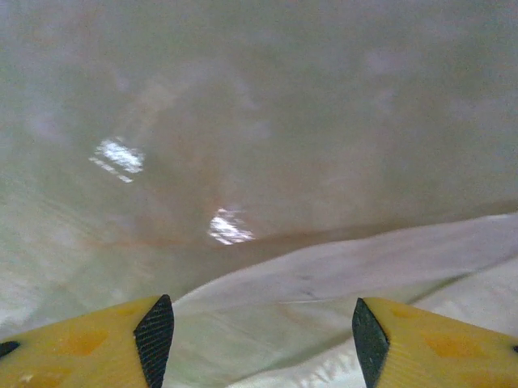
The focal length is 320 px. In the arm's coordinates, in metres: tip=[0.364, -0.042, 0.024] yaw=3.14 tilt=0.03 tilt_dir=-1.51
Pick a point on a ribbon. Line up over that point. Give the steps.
Ribbon: pixel (324, 283)
Where the gripper would land: (263, 267)
Offset right in the picture ≈ 0.020 m
Offset up in the picture ≈ -0.006 m
Picture right, in the arm's axes = (cos(yaw), sin(yaw)) = (cos(3.14), sin(3.14)) = (-1.000, 0.002)
Picture up, in the arm's axes = (-sin(yaw), cos(yaw)) = (-0.002, -1.000)
Move = offset right * picture right + offset up * picture up = 0.020 * (-1.000, 0.002) + (-0.006) * (-0.002, -1.000) = (-0.020, 0.006) m
Target = tip + move = (0.364, -0.042) + (-0.020, 0.006) = (0.344, -0.036) m
Distance to move = sqrt((-0.020)^2 + 0.006^2) = 0.021 m
Already lined up (within 0.02 m)? 0.021 >= 0.02, so no
